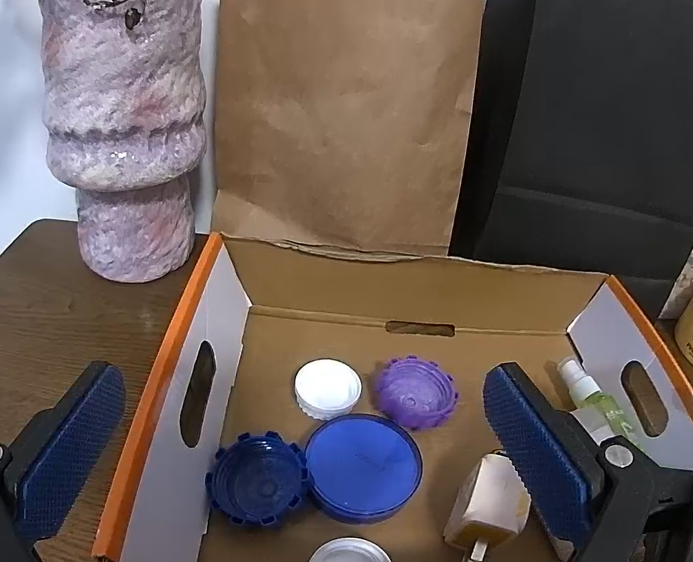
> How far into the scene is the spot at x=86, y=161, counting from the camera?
around 23.7 cm
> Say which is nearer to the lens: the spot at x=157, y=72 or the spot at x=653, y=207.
the spot at x=157, y=72
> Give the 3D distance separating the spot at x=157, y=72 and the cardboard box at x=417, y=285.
around 23.5 cm
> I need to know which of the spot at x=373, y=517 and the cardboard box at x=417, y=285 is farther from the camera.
the cardboard box at x=417, y=285
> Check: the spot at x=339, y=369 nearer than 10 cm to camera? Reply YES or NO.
NO
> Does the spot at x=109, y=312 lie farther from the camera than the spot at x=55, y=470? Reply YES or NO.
YES
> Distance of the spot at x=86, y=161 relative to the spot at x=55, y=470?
around 24.0 cm
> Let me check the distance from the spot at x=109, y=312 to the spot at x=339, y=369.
around 18.2 cm
